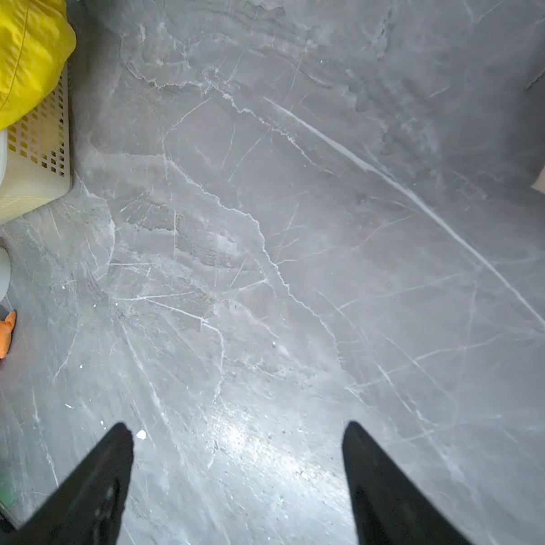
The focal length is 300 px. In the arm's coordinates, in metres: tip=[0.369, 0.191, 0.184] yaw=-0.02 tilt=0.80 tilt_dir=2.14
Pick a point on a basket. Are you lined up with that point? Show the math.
Basket: at (36, 155)
Going straight down, the gripper lands at: (338, 366)
Gap right in the image ≈ -0.322 m
Gap up in the image ≈ 0.220 m
Image right, in the arm's axes = (cos(yaw), sin(yaw)) = (cos(-0.02), sin(-0.02)) = (1.000, -0.020)
Image up, in the arm's axes = (-sin(yaw), cos(yaw)) = (0.020, 1.000)
Move = gap right × image right + gap up × image up = -0.322 × (1.000, -0.020) + 0.220 × (0.020, 1.000) = (-0.318, 0.226) m
New position = tip + move = (0.369, 0.191) + (-0.318, 0.226) = (0.051, 0.417) m
Length of the move = √((-0.318)² + 0.226²) = 0.390 m
Lined up (within 0.02 m)? 0.390 ≥ 0.02, so no
